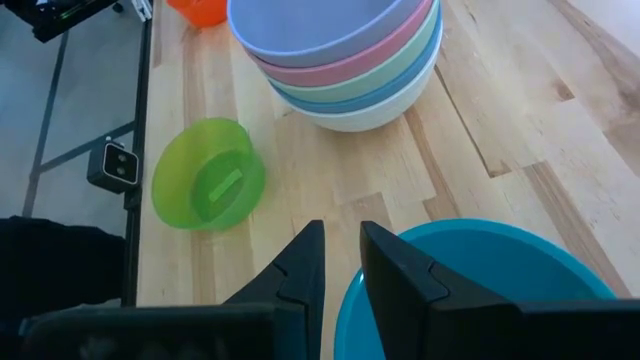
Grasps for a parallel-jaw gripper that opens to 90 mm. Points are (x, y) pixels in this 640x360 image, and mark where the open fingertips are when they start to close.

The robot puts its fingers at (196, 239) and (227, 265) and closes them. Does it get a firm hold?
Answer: No

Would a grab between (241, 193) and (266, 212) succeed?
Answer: Yes

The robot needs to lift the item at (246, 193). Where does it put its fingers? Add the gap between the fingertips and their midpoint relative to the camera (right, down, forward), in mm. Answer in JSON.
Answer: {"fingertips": [[237, 185], [274, 214]], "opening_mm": 57, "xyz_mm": [-62, 21, 325]}

